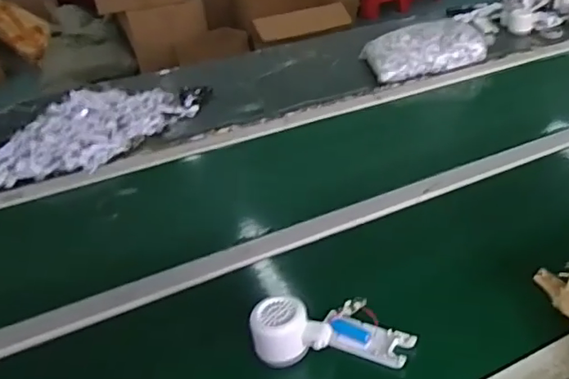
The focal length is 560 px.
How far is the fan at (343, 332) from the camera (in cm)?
60.3
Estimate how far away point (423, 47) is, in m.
1.22
